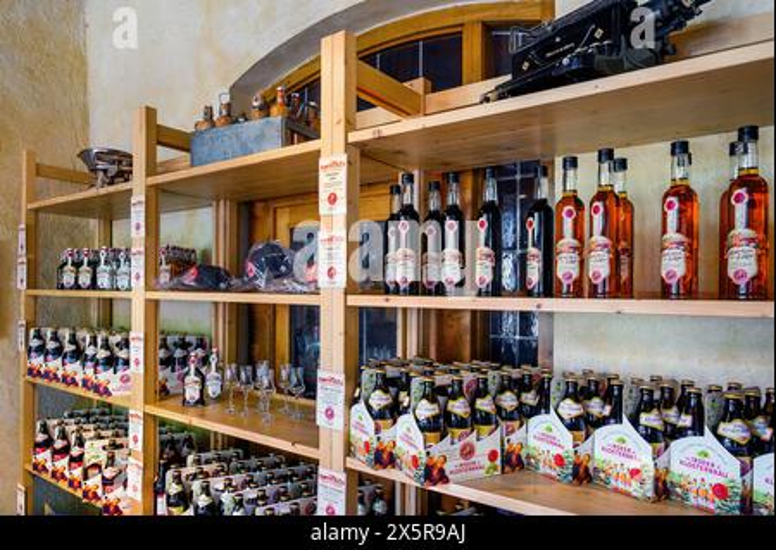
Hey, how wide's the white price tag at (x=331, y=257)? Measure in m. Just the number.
0.07
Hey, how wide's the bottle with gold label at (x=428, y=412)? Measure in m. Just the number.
0.06
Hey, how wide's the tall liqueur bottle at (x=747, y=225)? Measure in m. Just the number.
0.07
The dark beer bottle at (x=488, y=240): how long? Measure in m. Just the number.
0.29
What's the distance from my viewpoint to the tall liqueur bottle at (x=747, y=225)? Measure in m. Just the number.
1.43
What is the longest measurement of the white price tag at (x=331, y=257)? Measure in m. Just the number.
0.14
